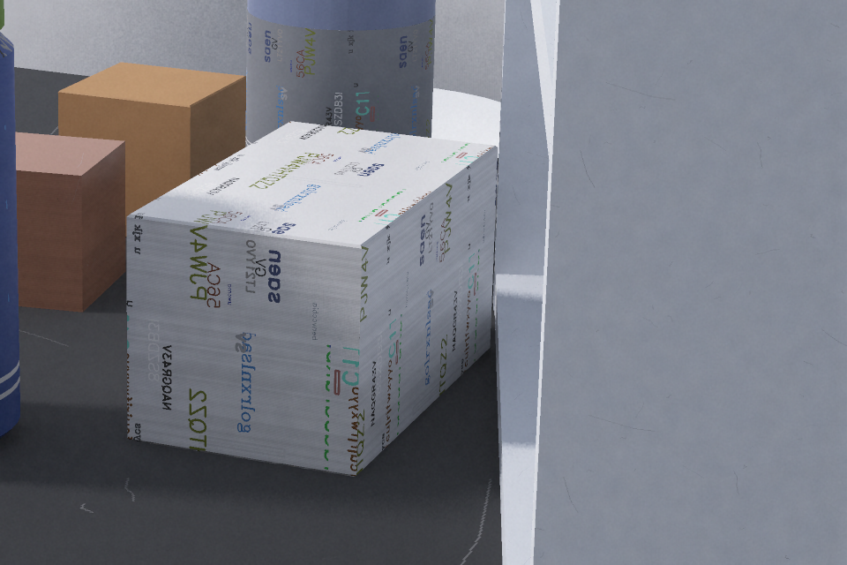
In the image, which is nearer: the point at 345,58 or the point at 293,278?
the point at 293,278

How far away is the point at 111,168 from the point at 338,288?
7.78 inches

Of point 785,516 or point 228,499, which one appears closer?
point 785,516

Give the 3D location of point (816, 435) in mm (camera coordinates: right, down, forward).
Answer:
(72, 28, 476)

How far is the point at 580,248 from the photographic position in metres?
0.466

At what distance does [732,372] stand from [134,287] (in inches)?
13.09

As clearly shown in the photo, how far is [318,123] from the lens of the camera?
90.2 cm

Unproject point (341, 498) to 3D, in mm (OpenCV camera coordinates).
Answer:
(-24, 63, 750)

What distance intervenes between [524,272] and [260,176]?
0.139 metres

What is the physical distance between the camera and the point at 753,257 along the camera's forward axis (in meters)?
0.466

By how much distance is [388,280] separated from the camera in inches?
30.31

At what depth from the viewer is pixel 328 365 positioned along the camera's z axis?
2.487 feet

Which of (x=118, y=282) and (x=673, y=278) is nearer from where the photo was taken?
(x=673, y=278)

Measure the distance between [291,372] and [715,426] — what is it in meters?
0.301

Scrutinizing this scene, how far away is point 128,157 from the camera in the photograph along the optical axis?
98.1 centimetres

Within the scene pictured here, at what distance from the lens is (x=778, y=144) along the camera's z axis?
46.0 cm

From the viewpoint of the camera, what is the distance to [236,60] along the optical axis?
10.488ft

